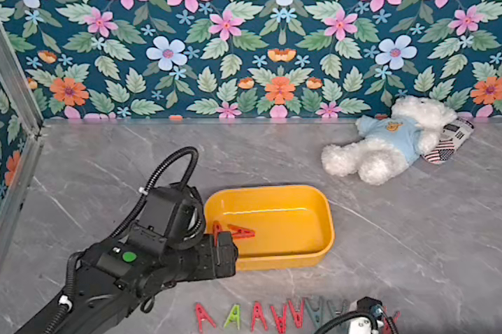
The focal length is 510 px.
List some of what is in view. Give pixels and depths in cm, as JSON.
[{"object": "red clothespin row", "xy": [202, 314], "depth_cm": 91.9}, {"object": "white teddy bear blue shirt", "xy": [387, 144], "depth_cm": 108.0}, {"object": "patterned pouch near bear", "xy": [454, 133], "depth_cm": 115.9}]
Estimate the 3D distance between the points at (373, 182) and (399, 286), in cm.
20.2
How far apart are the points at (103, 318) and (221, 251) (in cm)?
24.6
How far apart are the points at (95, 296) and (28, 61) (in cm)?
78.2
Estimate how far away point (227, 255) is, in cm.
74.9
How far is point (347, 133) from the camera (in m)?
1.205
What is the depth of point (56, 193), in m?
1.100
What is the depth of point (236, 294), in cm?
95.2
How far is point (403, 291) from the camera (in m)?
0.956
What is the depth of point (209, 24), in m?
1.067
